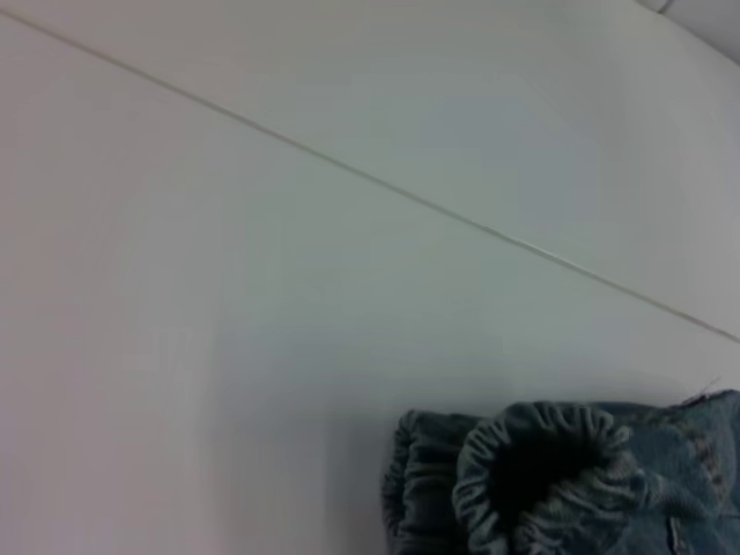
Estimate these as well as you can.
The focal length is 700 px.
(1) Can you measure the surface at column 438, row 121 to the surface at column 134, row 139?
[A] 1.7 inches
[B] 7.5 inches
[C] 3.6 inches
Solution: B
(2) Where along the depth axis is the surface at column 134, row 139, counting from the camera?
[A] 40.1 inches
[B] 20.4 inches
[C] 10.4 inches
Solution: C
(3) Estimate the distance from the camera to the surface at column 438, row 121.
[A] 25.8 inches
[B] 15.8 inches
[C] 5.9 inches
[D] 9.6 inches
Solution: B
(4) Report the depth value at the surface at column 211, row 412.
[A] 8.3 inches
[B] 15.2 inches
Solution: A
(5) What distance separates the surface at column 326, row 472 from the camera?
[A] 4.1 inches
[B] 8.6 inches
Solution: B
